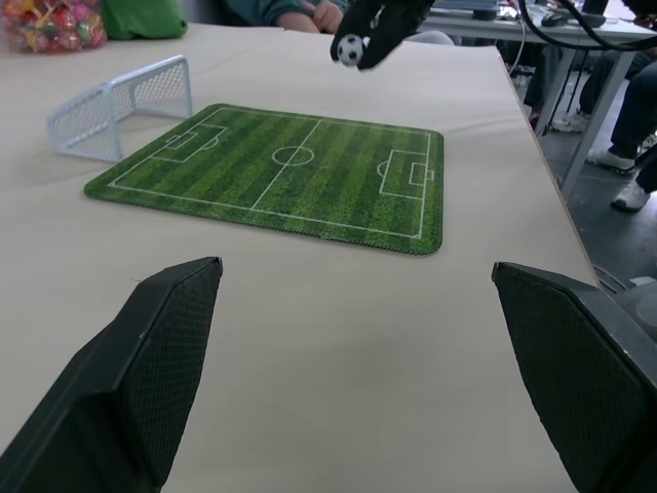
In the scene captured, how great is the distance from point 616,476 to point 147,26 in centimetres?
86.7

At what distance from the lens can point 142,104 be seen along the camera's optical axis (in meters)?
0.407

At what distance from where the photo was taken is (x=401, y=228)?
247 millimetres

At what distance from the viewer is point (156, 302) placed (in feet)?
0.231

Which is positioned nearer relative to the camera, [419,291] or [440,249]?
[419,291]

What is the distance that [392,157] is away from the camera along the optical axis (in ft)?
1.102

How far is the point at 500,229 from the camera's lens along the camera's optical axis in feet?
0.835

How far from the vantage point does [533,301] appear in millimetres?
84

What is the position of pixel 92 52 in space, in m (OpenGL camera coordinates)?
(-0.365, 0.304, -0.622)

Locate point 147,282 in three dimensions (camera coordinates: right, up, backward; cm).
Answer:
(-3.5, -0.7, -7.7)

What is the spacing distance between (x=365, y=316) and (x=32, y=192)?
0.783 feet

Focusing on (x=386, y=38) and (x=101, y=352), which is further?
(x=386, y=38)

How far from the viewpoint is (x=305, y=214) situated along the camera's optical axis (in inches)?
10.03

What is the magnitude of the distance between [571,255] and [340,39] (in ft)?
0.779

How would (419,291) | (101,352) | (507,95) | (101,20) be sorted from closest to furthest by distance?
(101,352)
(419,291)
(507,95)
(101,20)

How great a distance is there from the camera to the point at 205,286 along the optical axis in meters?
0.092

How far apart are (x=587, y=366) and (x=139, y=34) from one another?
85.4cm

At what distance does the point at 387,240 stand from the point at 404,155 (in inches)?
5.11

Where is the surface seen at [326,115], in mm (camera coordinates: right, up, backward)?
(-1, 135, -413)

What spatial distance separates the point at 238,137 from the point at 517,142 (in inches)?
10.16

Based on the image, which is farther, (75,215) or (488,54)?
(488,54)

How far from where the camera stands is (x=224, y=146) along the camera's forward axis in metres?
0.337

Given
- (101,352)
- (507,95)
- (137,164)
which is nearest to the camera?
(101,352)
